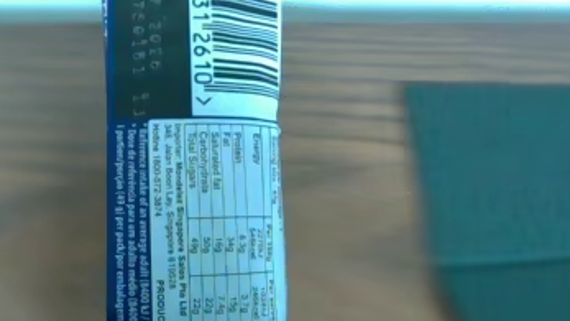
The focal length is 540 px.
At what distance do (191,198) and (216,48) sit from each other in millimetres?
25

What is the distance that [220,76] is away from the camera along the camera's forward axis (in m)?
0.086

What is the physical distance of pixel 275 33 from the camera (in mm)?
92

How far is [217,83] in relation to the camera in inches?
3.36

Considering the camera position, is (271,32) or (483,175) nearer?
(271,32)

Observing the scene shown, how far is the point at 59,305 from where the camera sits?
0.169 m

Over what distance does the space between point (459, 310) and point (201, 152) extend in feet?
0.553

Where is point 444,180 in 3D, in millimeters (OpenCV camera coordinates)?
(64, 8, 234)

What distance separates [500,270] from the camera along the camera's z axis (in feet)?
0.754

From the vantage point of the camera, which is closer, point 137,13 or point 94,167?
point 137,13

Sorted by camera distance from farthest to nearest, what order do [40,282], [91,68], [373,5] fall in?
[373,5] → [91,68] → [40,282]

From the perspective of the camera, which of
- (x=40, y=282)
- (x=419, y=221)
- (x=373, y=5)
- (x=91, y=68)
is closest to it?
(x=40, y=282)

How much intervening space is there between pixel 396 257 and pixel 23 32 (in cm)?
16.8

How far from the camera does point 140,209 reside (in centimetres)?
7.9

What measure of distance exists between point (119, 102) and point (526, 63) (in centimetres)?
23.4

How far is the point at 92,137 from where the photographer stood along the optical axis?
0.189 metres

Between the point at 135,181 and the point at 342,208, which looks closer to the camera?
the point at 135,181

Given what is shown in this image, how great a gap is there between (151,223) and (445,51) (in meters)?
0.206

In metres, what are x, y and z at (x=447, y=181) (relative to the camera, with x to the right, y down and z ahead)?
(0.066, 0.009, 0.234)

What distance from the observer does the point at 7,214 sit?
0.171 metres

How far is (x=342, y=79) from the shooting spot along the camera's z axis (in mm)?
232

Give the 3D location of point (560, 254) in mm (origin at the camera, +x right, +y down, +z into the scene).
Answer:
(113, 39, 242)
